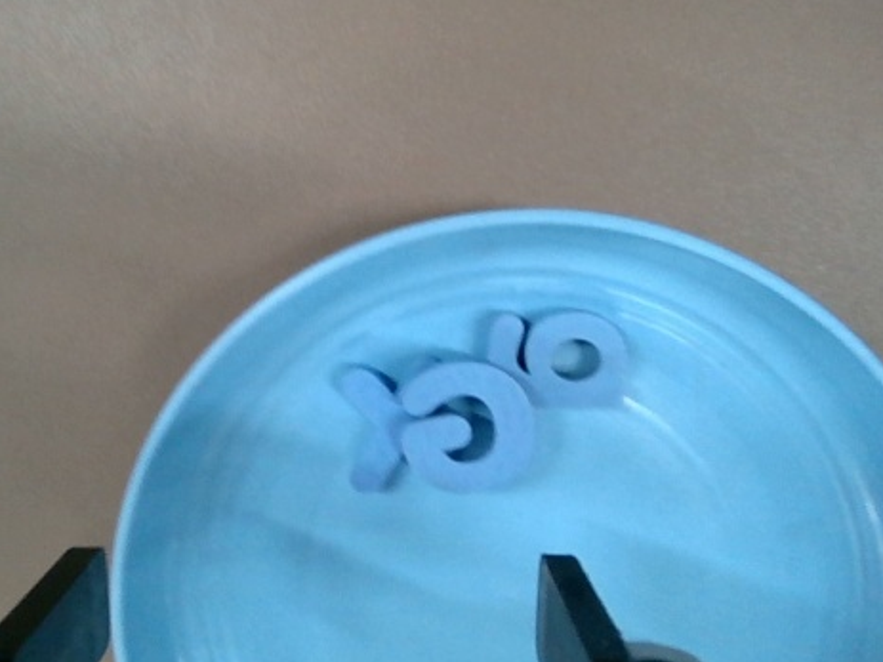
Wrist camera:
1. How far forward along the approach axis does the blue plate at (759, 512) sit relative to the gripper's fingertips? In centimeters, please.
1.3 cm
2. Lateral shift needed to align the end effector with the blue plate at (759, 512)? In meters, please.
Right 0.104 m
